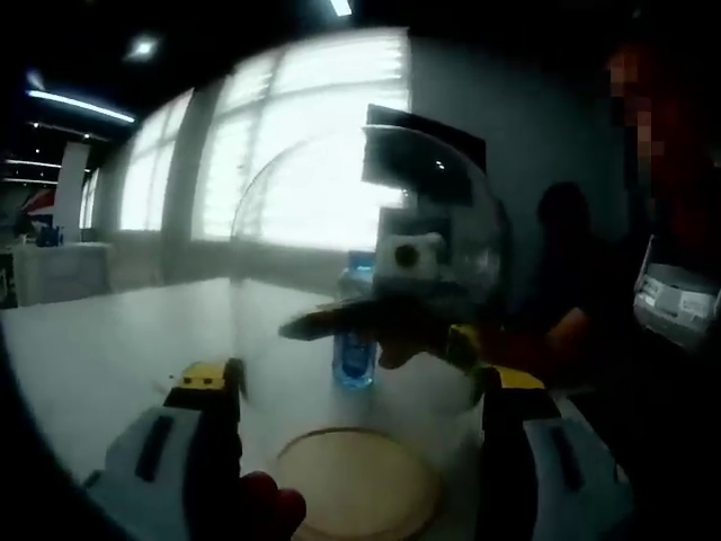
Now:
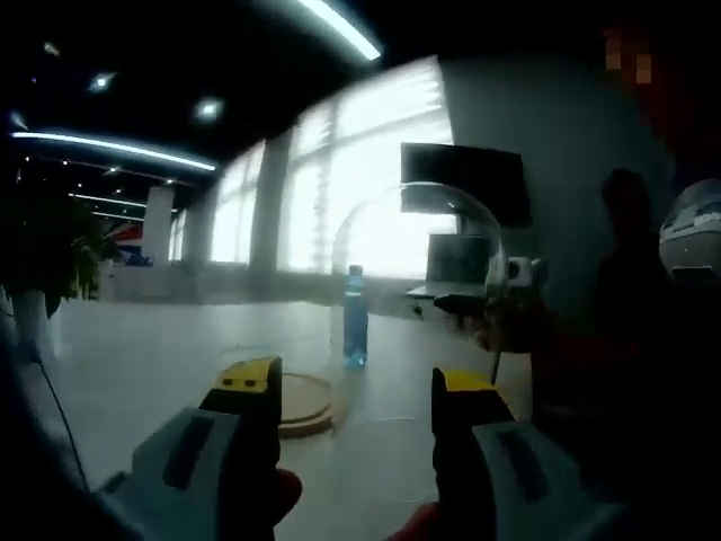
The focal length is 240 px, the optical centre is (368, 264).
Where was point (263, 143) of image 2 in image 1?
[190, 92]
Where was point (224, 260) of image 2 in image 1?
[134, 228]
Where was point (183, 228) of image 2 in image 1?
[94, 190]
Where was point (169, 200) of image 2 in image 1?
[84, 158]
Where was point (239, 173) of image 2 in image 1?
[158, 125]
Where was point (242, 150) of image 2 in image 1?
[167, 99]
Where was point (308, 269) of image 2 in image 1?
[226, 239]
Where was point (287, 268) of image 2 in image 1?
[203, 237]
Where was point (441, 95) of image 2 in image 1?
[403, 65]
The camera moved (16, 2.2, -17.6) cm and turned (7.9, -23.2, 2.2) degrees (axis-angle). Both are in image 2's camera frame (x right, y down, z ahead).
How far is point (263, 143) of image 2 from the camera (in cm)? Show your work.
In image 1: (190, 92)
Lens distortion: too large to triangulate
Depth by eye: about 275.1 cm
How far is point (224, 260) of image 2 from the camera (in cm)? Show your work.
In image 1: (134, 228)
Lens distortion: too large to triangulate
Depth by eye: about 306.1 cm
